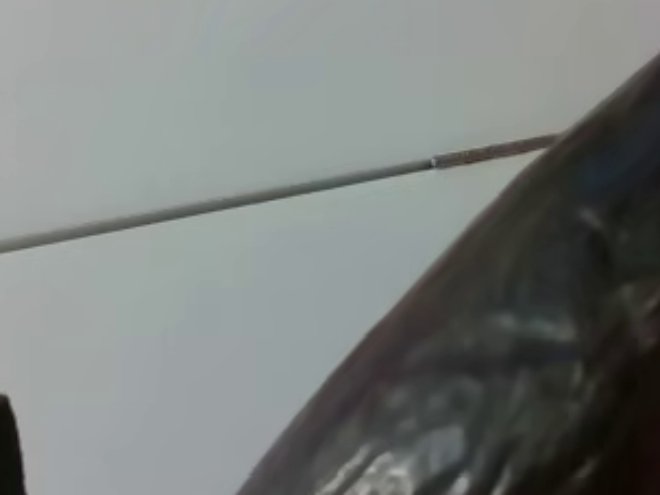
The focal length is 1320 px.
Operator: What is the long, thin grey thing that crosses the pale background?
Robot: A thin rod-like strip
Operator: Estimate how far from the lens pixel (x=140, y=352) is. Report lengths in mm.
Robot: About 381 millimetres
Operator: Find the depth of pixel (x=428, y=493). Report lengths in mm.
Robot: About 101 millimetres
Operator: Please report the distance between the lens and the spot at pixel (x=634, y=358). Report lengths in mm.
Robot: About 102 millimetres
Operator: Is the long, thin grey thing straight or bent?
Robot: It is straight.
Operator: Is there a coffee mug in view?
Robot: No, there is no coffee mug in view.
